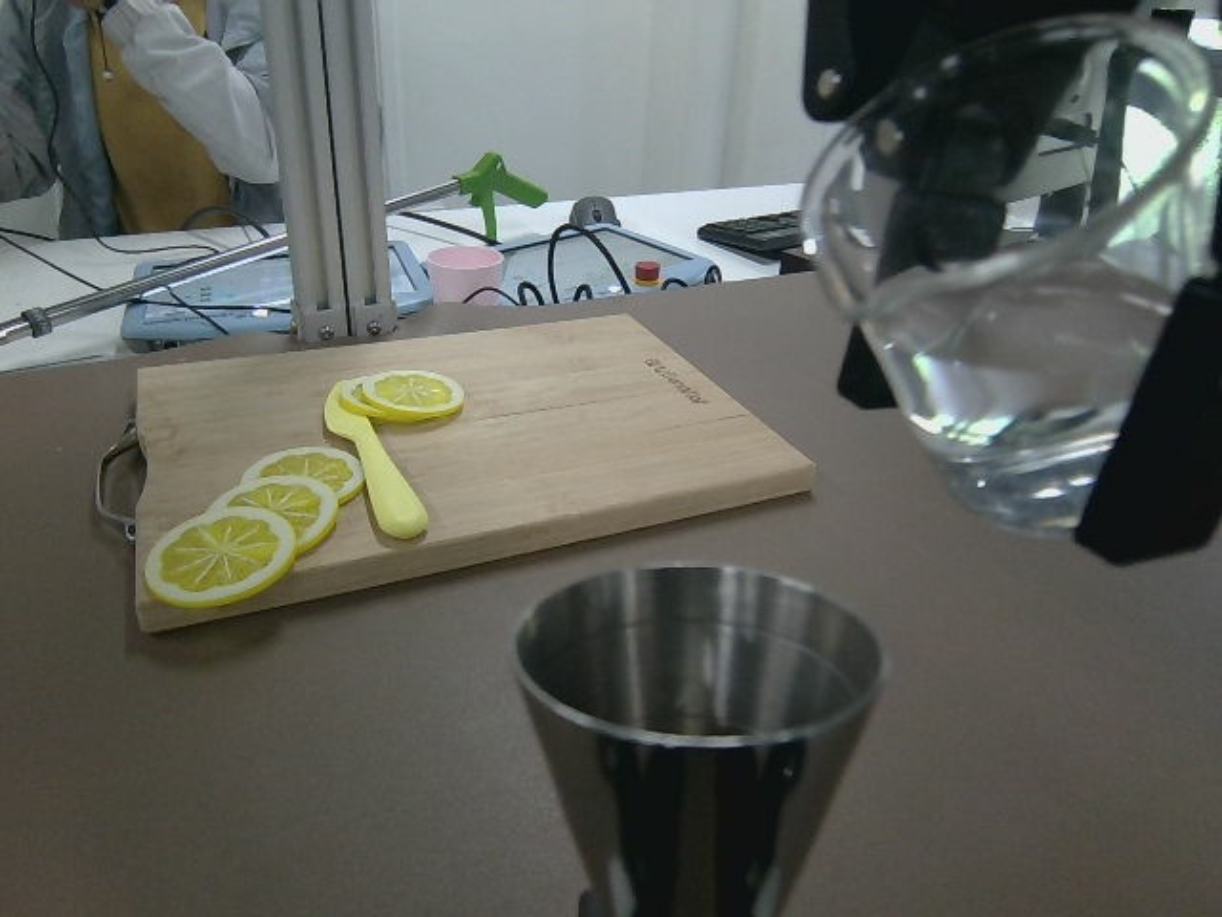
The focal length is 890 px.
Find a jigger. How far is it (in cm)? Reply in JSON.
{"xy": [697, 696], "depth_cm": 13.3}
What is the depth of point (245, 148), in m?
1.097
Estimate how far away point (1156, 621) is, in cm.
39.9
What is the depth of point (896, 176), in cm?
12.6
